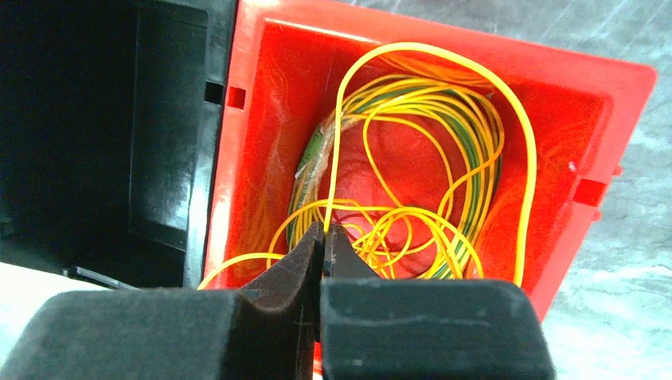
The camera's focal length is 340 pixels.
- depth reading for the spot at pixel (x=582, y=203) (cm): 10
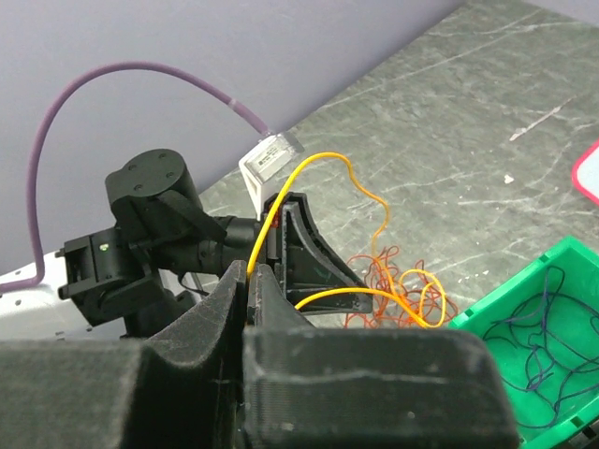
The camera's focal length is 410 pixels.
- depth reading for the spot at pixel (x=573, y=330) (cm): 43
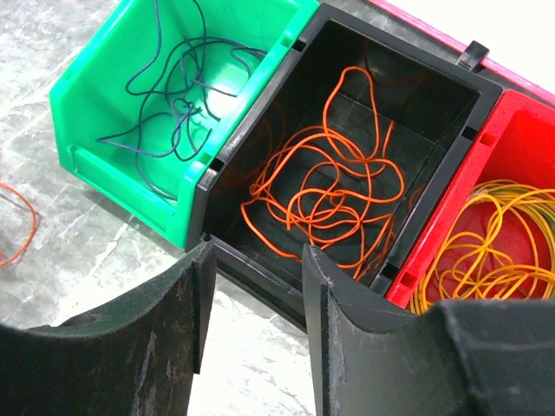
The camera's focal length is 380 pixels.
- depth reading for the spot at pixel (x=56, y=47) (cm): 35
